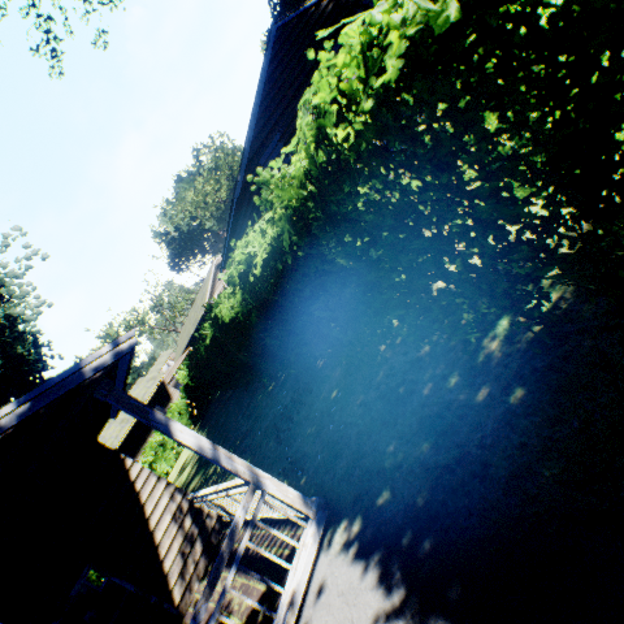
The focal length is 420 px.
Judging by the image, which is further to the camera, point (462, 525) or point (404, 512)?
point (404, 512)

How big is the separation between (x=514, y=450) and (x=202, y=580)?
26.6 feet

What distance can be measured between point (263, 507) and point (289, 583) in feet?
5.72

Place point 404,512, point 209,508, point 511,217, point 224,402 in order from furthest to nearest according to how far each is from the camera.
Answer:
point 224,402
point 209,508
point 404,512
point 511,217

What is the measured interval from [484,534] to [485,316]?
2489mm

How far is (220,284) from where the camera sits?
4534cm

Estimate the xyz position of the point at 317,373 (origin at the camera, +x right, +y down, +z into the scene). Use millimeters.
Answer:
(100, 1465, 10290)

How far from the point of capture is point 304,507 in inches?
233

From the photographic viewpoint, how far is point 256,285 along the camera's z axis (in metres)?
7.20

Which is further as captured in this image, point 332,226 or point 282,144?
point 282,144

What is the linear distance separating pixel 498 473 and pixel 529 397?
73cm

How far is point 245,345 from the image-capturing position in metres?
11.3

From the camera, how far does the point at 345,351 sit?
7484 mm

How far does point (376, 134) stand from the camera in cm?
286

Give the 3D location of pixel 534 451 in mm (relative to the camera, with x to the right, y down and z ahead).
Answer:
(1778, 1110, 3623)

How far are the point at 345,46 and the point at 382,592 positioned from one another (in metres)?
4.76

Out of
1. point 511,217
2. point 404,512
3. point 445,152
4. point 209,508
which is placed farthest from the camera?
point 209,508

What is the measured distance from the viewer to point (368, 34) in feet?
8.14

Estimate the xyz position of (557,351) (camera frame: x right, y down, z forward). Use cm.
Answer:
(218, 34, 397)

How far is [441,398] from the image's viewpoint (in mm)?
5168

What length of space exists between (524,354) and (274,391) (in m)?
9.94

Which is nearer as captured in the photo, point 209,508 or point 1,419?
point 1,419

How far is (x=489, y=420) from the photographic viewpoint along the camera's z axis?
427 centimetres
